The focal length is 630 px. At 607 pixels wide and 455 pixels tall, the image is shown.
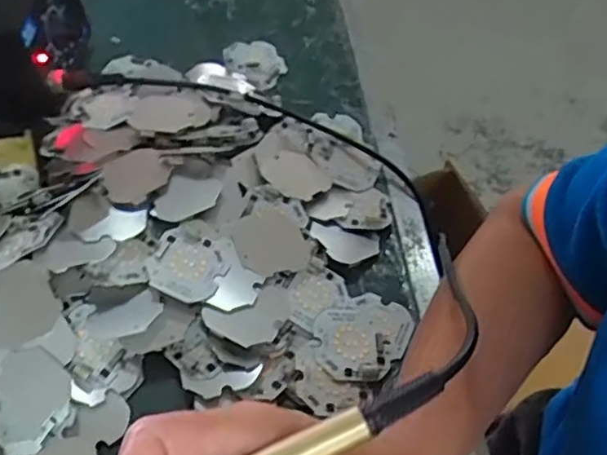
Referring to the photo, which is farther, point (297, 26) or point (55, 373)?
point (297, 26)

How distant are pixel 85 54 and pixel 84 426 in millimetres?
344

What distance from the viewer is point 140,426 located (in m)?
0.216

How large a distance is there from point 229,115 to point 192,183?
101 millimetres

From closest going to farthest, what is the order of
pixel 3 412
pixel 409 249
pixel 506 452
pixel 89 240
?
1. pixel 3 412
2. pixel 89 240
3. pixel 409 249
4. pixel 506 452

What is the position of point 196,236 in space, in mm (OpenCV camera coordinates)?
(-69, 6, 400)

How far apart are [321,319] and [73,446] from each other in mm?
161

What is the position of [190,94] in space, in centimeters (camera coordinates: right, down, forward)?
(-8.9, -10.4, 49.2)

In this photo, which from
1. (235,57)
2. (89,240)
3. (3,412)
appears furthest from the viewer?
(235,57)

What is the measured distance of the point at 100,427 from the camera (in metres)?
0.359

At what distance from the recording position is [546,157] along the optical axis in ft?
5.034

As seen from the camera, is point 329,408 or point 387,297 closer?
point 329,408

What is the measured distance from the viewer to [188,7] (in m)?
0.615

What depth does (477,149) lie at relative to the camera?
1.570 meters

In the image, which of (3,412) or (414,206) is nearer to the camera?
(3,412)

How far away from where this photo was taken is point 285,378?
1.236ft

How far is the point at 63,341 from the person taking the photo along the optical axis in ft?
1.224

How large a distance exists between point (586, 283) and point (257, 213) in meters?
0.211

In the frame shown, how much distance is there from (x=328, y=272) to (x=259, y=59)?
23.1 centimetres

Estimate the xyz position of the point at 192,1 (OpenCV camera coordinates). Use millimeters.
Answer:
(-110, -223, 618)

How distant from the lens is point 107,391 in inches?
14.56

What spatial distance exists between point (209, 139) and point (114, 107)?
0.091 meters

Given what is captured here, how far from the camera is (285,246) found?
0.419 m
